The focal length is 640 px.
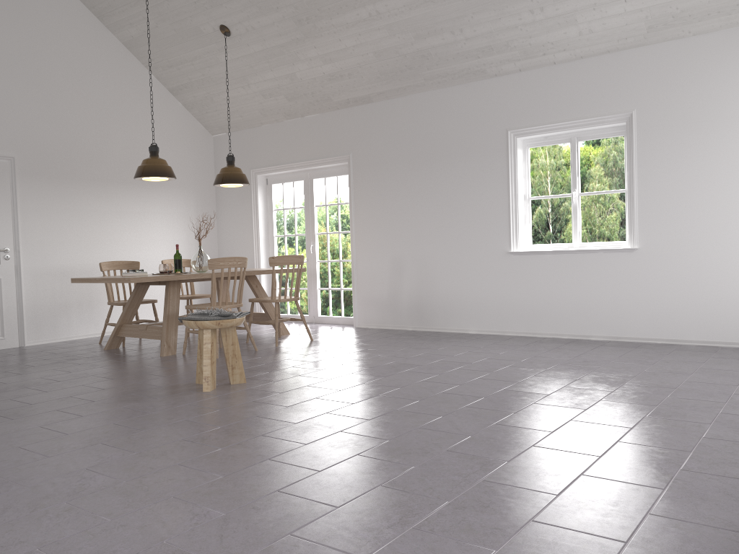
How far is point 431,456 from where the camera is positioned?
279cm

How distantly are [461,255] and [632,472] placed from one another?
4.46 m

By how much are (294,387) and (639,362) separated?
2589mm

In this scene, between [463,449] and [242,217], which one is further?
[242,217]

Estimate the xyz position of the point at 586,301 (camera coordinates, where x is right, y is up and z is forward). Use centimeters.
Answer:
(206, -23, 608)

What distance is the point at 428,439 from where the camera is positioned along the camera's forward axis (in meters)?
3.04

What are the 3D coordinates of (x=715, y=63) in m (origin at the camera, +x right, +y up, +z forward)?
(2.89, 1.78, 5.34)

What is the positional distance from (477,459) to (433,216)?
4549mm

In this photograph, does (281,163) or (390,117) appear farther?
(281,163)

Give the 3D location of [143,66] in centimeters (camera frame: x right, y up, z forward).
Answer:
(-291, 271, 822)

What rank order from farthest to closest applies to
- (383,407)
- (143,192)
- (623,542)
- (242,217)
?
(242,217), (143,192), (383,407), (623,542)

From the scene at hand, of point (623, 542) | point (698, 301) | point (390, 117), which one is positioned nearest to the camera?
point (623, 542)

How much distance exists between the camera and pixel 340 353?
5.73m

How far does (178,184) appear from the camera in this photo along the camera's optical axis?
8646 mm

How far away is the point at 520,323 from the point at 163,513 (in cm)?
481

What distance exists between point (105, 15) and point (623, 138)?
604cm

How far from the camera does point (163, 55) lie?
312 inches

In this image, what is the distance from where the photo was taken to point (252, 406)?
3831 mm

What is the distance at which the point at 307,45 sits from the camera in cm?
697

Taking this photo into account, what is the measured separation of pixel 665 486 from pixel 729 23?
445 cm

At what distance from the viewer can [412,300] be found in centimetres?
725

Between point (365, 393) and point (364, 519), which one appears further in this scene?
point (365, 393)

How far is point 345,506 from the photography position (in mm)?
2265
